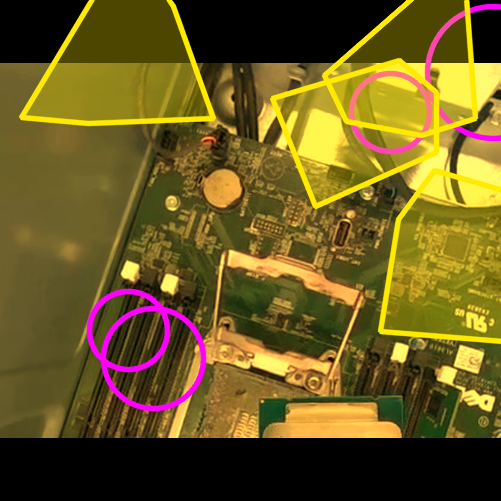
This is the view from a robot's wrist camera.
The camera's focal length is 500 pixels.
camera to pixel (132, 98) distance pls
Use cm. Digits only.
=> 23.3
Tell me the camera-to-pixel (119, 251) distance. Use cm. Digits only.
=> 26.5
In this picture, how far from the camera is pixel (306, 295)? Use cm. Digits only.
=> 25.2
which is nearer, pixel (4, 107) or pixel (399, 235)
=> pixel (4, 107)
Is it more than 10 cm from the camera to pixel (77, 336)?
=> yes
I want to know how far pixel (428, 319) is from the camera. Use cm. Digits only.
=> 24.2
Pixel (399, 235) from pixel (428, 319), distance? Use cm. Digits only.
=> 4.5
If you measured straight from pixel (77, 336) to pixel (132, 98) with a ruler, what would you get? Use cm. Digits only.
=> 11.6
